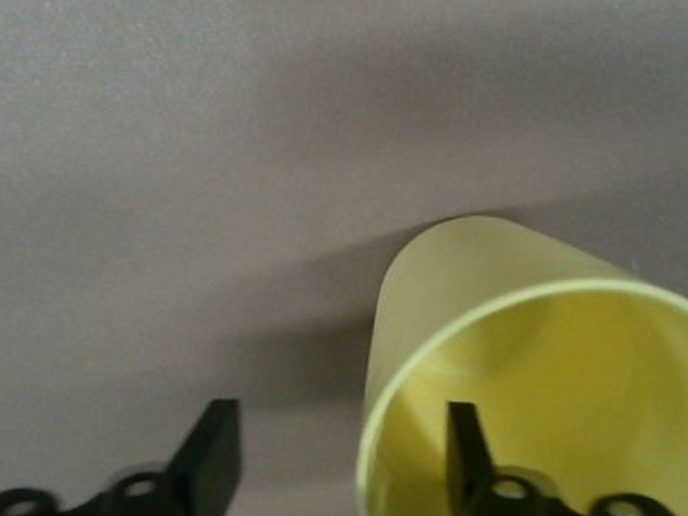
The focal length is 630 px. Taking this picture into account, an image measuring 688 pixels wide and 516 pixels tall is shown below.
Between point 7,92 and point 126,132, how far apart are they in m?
0.032

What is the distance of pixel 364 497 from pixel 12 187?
133 millimetres

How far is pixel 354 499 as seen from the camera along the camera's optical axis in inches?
8.43

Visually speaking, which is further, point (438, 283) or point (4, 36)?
point (4, 36)

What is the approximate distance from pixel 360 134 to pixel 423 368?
7.5cm

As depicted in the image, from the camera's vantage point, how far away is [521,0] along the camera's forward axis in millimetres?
164

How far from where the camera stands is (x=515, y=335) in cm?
19.2

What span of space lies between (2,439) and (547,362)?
0.556 feet

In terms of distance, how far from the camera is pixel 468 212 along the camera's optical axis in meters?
0.183

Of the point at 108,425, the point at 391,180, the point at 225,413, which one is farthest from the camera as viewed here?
the point at 108,425

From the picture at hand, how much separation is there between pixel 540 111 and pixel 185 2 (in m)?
0.102

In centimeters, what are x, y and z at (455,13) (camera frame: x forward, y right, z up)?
(16.5, 3.1, 6.7)

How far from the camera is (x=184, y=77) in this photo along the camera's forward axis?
0.170 meters

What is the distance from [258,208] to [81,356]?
71 millimetres

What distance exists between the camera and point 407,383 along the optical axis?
188mm

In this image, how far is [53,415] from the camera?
200 millimetres

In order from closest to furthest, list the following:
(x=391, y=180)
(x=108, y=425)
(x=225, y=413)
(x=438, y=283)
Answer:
(x=438, y=283)
(x=225, y=413)
(x=391, y=180)
(x=108, y=425)

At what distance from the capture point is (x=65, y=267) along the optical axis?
7.31 inches

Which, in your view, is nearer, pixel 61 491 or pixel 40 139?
pixel 40 139

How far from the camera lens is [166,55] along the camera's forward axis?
0.550ft

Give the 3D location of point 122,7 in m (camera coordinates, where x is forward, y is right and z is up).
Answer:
(0.164, -0.058, 0.066)

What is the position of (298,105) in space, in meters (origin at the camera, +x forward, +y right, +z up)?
(0.172, -0.013, 0.043)
